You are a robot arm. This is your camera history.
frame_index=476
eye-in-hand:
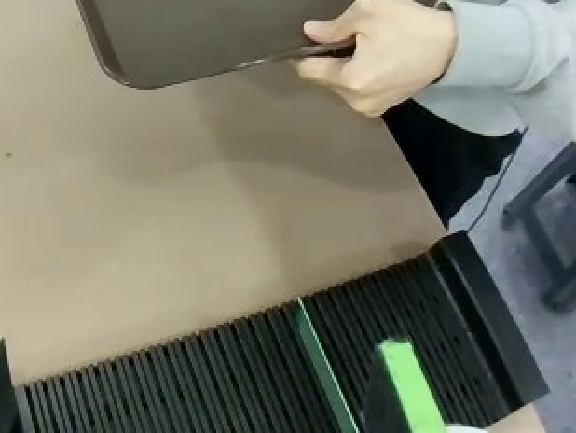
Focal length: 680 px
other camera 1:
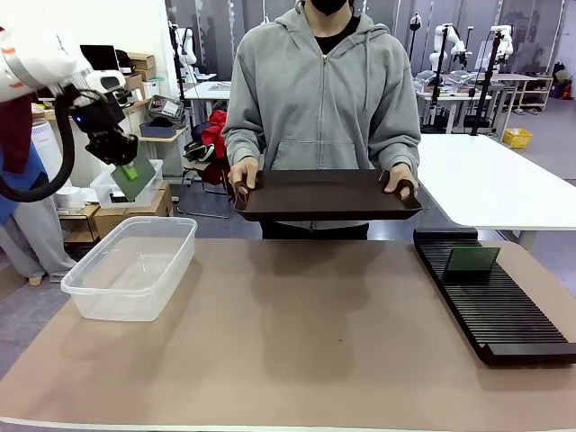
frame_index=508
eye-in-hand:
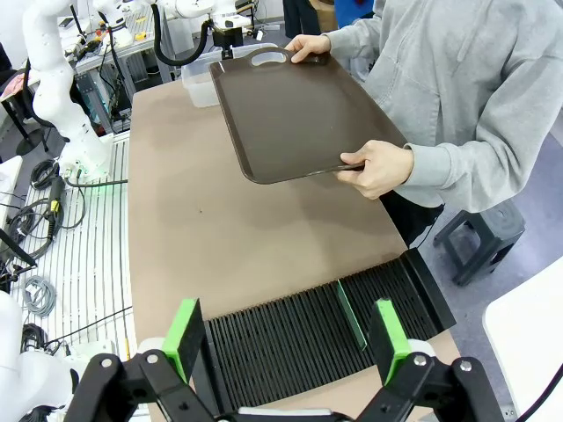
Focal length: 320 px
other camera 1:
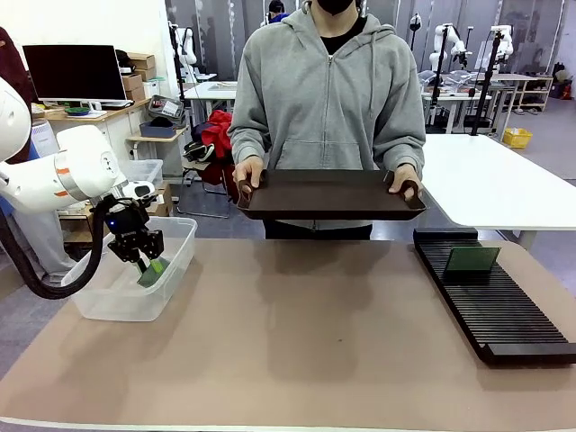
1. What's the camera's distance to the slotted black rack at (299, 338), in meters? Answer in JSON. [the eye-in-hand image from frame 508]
{"result_m": 0.536}
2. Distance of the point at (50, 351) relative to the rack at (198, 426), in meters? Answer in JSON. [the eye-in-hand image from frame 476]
{"result_m": 0.154}
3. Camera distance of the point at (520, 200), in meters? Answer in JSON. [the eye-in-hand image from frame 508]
{"result_m": 1.755}
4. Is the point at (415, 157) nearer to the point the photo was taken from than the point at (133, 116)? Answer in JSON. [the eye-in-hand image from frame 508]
{"result": true}
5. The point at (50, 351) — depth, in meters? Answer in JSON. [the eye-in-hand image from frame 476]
{"result_m": 0.577}
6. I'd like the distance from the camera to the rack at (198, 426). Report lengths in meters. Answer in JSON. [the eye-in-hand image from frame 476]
{"result_m": 0.545}
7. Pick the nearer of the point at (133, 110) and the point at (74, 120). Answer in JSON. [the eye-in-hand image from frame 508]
{"result": "point at (74, 120)"}
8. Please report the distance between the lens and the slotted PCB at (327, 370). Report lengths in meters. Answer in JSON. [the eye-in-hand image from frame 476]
{"result_m": 0.552}
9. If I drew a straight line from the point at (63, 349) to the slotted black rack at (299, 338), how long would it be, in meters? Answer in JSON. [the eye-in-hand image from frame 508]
{"result_m": 0.617}
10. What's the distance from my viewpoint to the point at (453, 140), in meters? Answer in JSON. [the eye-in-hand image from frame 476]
{"result_m": 0.819}
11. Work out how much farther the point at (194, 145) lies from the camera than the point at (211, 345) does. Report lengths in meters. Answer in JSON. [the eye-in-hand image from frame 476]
{"result_m": 0.127}
